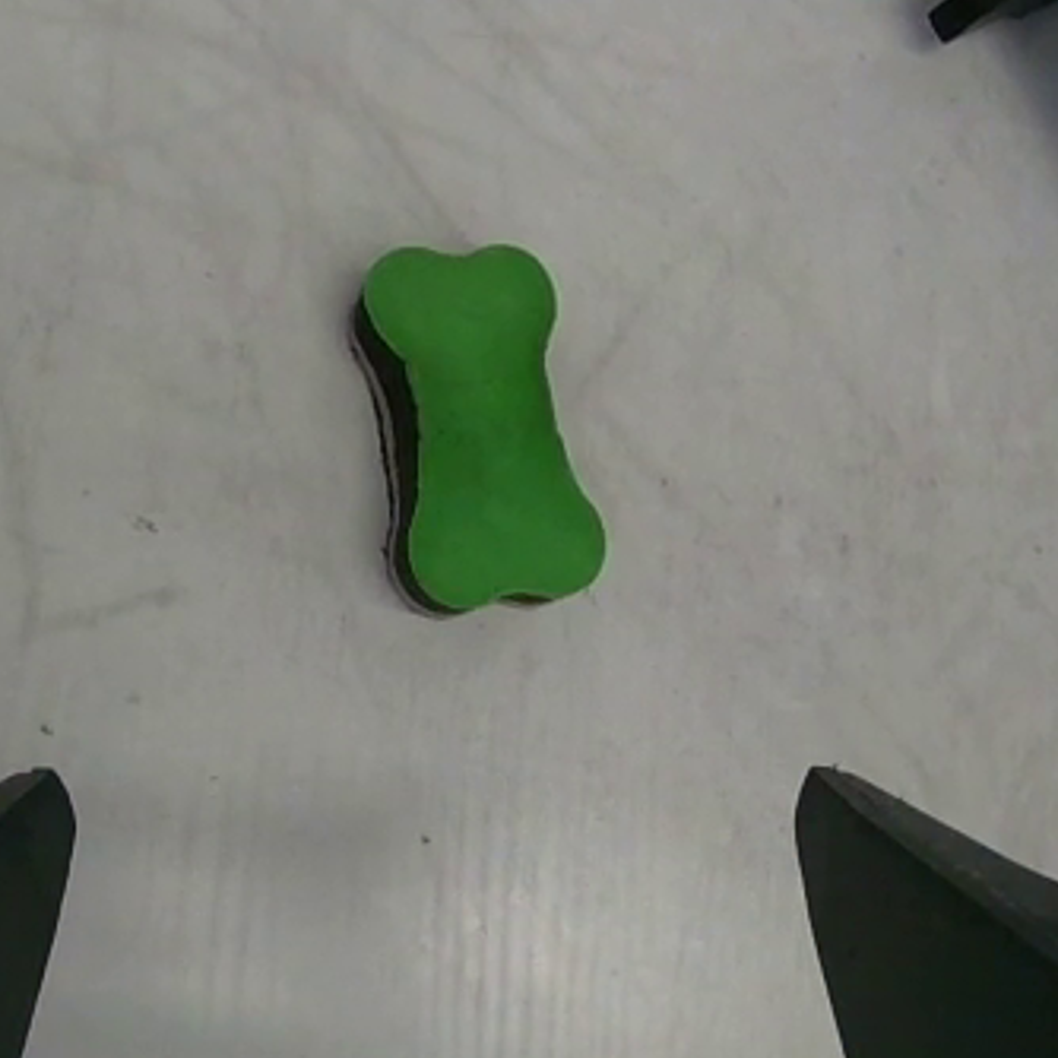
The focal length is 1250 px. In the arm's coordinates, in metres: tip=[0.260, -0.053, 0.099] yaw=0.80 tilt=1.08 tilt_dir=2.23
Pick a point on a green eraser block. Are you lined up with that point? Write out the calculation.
Green eraser block: pixel (489, 517)
Going straight down, the gripper lands at: (313, 831)
Offset right in the image ≈ 0.030 m
Offset up in the image ≈ 0.060 m
Image right, in the arm's axes = (cos(yaw), sin(yaw)) = (cos(0.80), sin(0.80)) = (0.697, 0.717)
Image up, in the arm's axes = (-sin(yaw), cos(yaw)) = (-0.717, 0.697)
Move = offset right * image right + offset up * image up = 0.030 * (0.697, 0.717) + 0.060 * (-0.717, 0.697) = (-0.022, 0.063) m
New position = tip + move = (0.260, -0.053) + (-0.022, 0.063) = (0.238, 0.010) m
Length of the move = sqrt((-0.022)^2 + 0.063^2) = 0.067 m
Lined up (within 0.02 m)? 0.067 >= 0.02, so no
